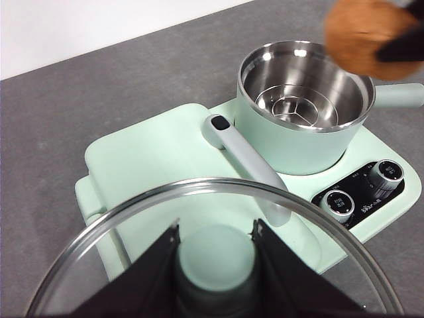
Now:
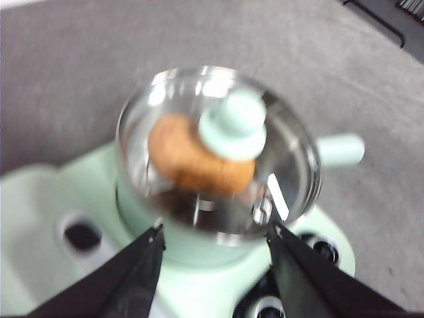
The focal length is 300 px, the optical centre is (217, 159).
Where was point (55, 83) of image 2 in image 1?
[194, 73]
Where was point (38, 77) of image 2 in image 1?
[184, 70]
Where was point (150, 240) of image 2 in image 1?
on the gripper
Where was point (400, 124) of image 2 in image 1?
out of view
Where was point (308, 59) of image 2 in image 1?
hidden
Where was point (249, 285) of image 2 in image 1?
[324, 185]
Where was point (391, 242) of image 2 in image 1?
out of view
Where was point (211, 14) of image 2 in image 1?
[306, 22]
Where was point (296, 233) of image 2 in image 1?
[367, 160]
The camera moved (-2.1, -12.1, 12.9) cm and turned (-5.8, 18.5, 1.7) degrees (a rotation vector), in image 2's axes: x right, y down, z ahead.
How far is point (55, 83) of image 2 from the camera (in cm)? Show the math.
Same point in image 1: (194, 73)
Lens distortion: small
With the camera's turn undone = (194, 73) rotated by (5.8, -18.5, -1.7) degrees = (84, 32)
Disparity in y = 32 - 83 = -51 px
Pixels from centre = 32 - 159 = -127 px
Depth = (focal length × move down - pixels from centre × move ahead) / disparity = (300 × (-12.1) - (-127) × 12.9) / (-51) = (-3630 - (-1638.3)) / (-51) = -1991.7 / (-51) = 39.1 cm
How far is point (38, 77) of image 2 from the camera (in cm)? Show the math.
Same point in image 1: (184, 70)
Lens distortion: small
With the camera's turn undone = (184, 70) rotated by (5.8, -18.5, -1.7) degrees = (71, 28)
Disparity in y = 28 - 77 = -49 px
Pixels from centre = 28 - 159 = -131 px
Depth = (focal length × move down - pixels from centre × move ahead) / disparity = (300 × (-12.1) - (-131) × 12.9) / (-49) = (-3630 - (-1689.9)) / (-49) = -1940.1 / (-49) = 39.6 cm
